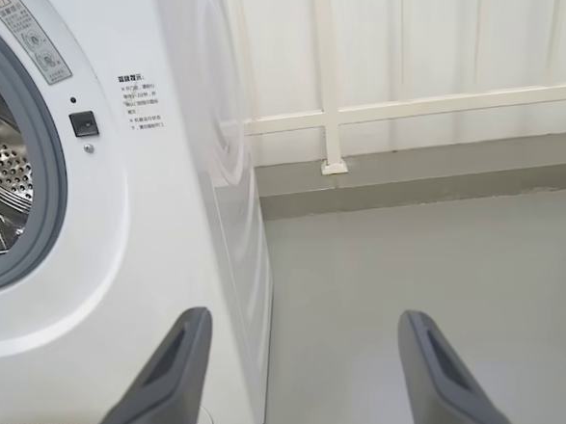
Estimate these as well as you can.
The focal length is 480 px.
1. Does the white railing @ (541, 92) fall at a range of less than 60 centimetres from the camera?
Nope.
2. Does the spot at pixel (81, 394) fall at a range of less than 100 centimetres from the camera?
Yep.
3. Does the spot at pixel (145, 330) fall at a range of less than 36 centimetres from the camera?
Nope.
